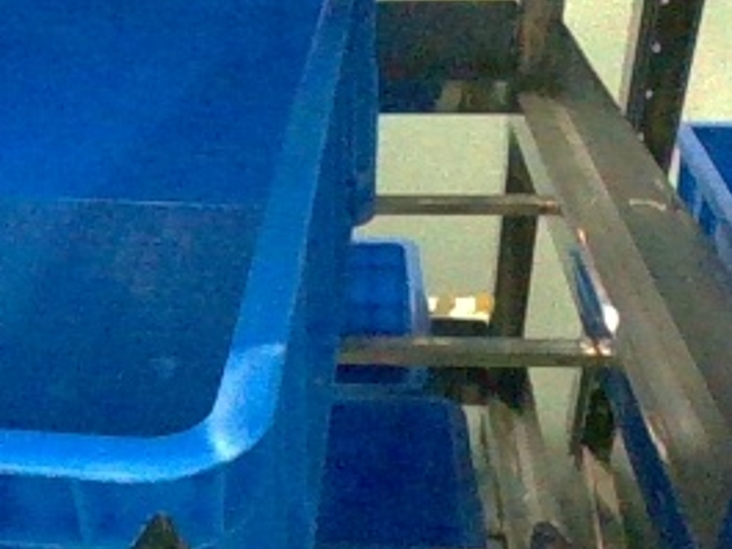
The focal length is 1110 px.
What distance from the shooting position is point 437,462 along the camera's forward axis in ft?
3.11

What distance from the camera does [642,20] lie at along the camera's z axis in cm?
102.2

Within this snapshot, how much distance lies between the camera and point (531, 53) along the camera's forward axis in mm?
1042

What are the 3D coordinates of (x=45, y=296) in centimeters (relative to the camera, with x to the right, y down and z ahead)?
(-18.0, 1.3, 60.4)

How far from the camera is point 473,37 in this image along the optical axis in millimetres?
1046

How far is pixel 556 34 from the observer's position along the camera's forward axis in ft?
3.37

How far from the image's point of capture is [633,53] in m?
1.05

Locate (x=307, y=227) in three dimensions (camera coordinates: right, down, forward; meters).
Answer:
(-0.019, -0.014, 0.345)

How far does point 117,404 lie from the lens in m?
0.53

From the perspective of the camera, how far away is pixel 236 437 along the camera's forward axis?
0.25 m

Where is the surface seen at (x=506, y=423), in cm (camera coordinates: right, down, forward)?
(14.7, 16.2, 122.4)

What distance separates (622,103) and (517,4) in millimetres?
136

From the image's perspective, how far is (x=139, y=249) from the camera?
643 millimetres

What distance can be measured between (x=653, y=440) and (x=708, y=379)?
55 mm

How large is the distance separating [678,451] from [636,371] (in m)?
0.07
